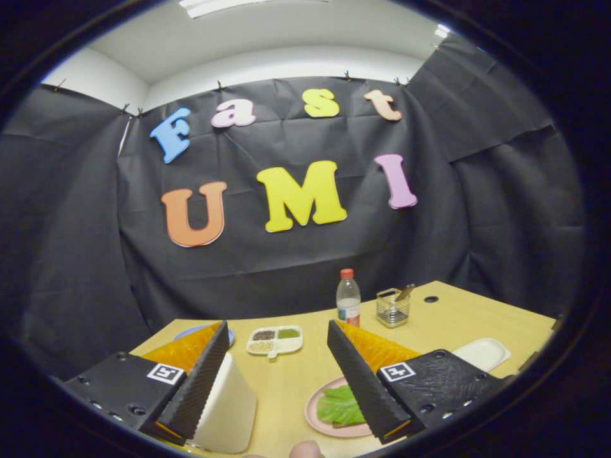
Prompt: Of the point at 241,165 and the red cap seen at 347,274, which one is farther from the camera?
Response: It would be the point at 241,165.

Prompt: Find the depth of the point at 244,209. Answer in inches.
Response: Roughly 33.3 in.

Prompt: Which is closer to the camera if you compare the small white divided dish seen at 274,341 and the point at 440,215?
Response: The small white divided dish seen at 274,341.

Prompt: Tell me how far into the scene the point at 449,298 sits, measured from the camera. Answer in inches.
Response: 21.2 in from the camera.

